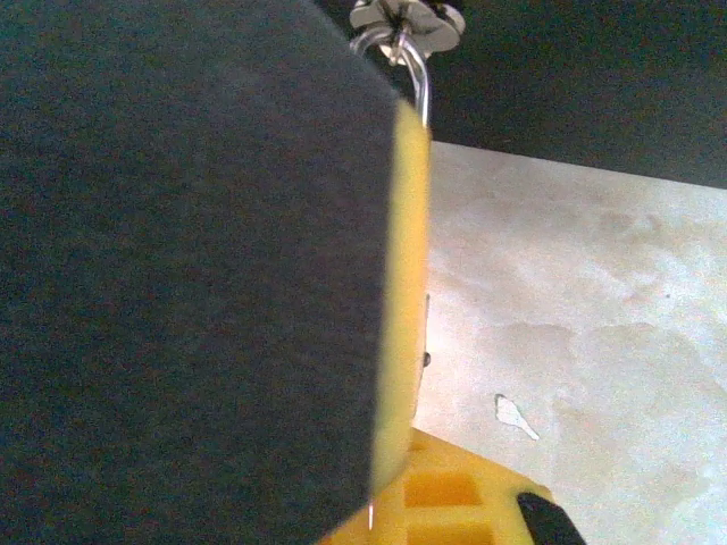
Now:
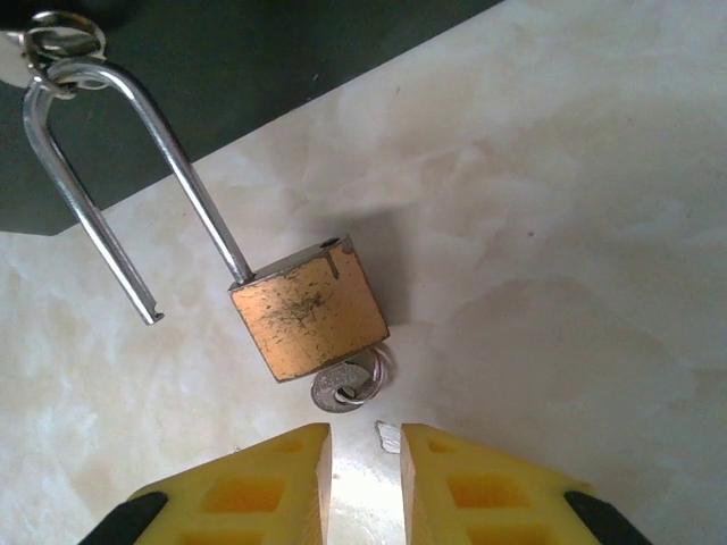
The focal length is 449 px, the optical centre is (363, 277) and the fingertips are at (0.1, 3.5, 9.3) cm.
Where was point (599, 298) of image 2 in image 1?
[699, 355]
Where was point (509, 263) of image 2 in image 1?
[645, 310]
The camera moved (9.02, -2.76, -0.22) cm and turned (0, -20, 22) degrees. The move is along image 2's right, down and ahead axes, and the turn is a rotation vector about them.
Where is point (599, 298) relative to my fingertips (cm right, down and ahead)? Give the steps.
In image 1: (699, 355)
Lens distortion: small
Corrected for the turn = (699, 355) rotated by (0, 20, -22) degrees = (1055, 159)
Parallax in x = 1055 - 599 = 456 px
Pixels from centre = 1055 - 363 = 692 px
Depth = (focal length * move right - pixels from centre * move ahead) / parallax = (449 * 9.02 - 692 * (-0.22)) / 456 = (4049.98 - (-152.24)) / 456 = 4202.22 / 456 = 9.2 cm
Right of the camera = (x - centre x) * depth / focal length = (599 - 363) * 9.2 / 449 = 4.8 cm
Down from the camera = (y - centre y) * depth / focal length = (298 - 277) * 9.2 / 449 = 0.4 cm
Offset = (right, down, depth) - fingertips = (4.8, 0.4, 9.2) - (0.1, 3.5, 9.3) = (4.7, -3.1, -0.1) cm
Would closing now pinch that exact spot? no
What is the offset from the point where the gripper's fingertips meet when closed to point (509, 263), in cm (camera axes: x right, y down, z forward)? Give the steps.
In image 1: (645, 310)
Lens distortion: small
Corrected for the turn = (645, 310) rotated by (0, 20, -22) degrees = (923, 136)
Parallax in x = 923 - 509 = 414 px
Pixels from centre = 923 - 363 = 560 px
Depth = (focal length * move right - pixels from centre * move ahead) / parallax = (449 * 9.02 - 560 * (-0.22)) / 414 = (4049.98 - (-123.2)) / 414 = 4173.18 / 414 = 10.1 cm
Right of the camera = (x - centre x) * depth / focal length = (509 - 363) * 10.1 / 449 = 3.3 cm
Down from the camera = (y - centre y) * depth / focal length = (263 - 277) * 10.1 / 449 = -0.3 cm
Offset = (right, down, depth) - fingertips = (3.3, -0.3, 10.1) - (0.1, 3.5, 9.3) = (3.2, -3.8, 0.8) cm
Would closing now pinch that exact spot? no
